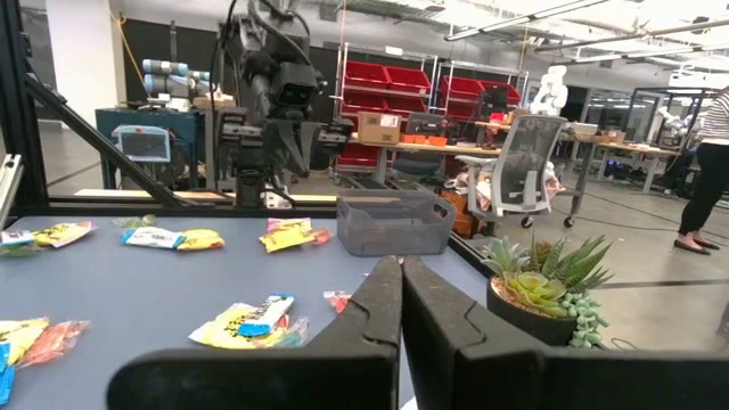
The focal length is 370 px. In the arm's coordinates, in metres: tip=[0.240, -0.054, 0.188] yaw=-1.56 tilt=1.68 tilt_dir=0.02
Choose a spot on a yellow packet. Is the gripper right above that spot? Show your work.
Yellow packet: at (21, 331)
Where the gripper would land: below the image
Offset right in the image: about -0.321 m
Offset up in the image: about 0.197 m
Image right, in the arm's axes = (cos(yaw), sin(yaw)) = (cos(-1.56), sin(-1.56)) = (0.011, -1.000)
Image up, in the arm's axes = (-sin(yaw), cos(yaw)) = (1.000, 0.011)
Move = offset right * image right + offset up * image up = -0.321 * (0.011, -1.000) + 0.197 * (1.000, 0.011) = (0.193, 0.323) m
New position = tip + move = (0.240, -0.054) + (0.193, 0.323) = (0.433, 0.269) m
Distance to move = sqrt(0.193^2 + 0.323^2) = 0.376 m
Lined up (within 0.02 m)? 0.376 >= 0.02, so no
